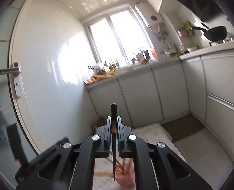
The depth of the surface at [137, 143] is 0.07 m.
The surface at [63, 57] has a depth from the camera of 0.80 m.
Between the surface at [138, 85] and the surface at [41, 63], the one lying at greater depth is the surface at [138, 85].
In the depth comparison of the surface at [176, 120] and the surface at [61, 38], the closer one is the surface at [61, 38].
